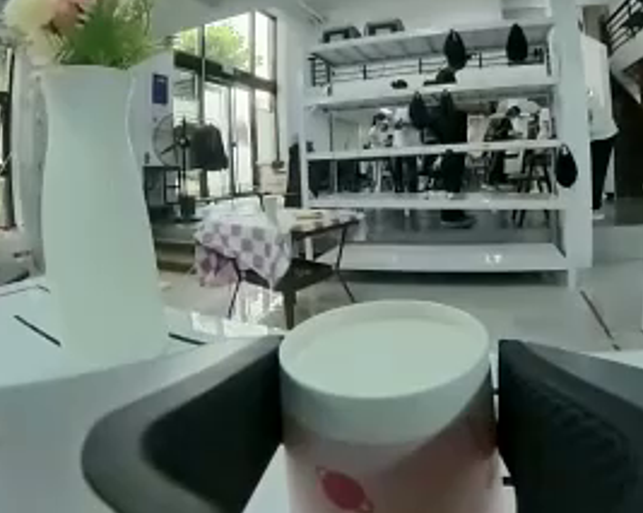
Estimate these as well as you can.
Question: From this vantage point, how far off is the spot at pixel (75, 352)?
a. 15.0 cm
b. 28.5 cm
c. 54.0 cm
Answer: b

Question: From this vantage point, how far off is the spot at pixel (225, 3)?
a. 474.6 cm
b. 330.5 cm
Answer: b

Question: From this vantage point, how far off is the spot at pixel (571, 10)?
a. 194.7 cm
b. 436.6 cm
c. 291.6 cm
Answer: a

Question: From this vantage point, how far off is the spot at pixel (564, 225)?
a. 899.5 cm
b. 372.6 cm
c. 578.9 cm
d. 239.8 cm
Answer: d

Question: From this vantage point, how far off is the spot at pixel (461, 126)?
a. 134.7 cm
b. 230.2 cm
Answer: b

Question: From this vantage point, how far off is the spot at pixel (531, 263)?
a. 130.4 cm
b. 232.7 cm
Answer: b

